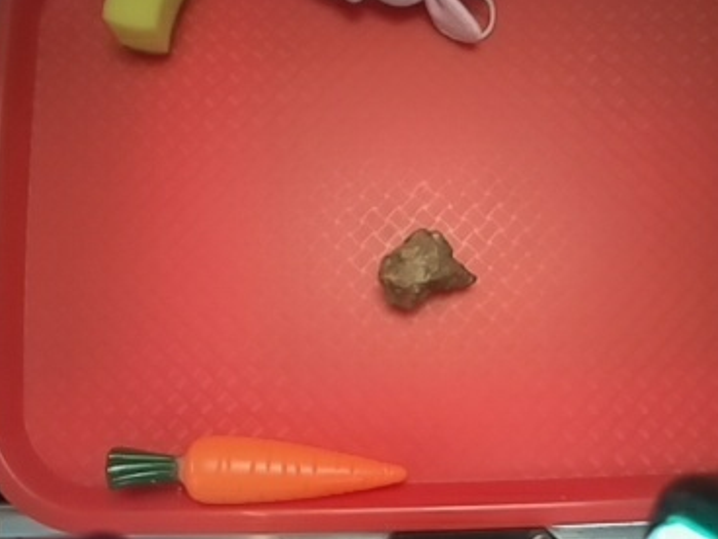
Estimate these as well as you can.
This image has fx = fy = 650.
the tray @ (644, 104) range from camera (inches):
12.5
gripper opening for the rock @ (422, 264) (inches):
1.5
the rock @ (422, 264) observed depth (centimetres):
29.6
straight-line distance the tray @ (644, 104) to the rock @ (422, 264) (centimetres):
14.1
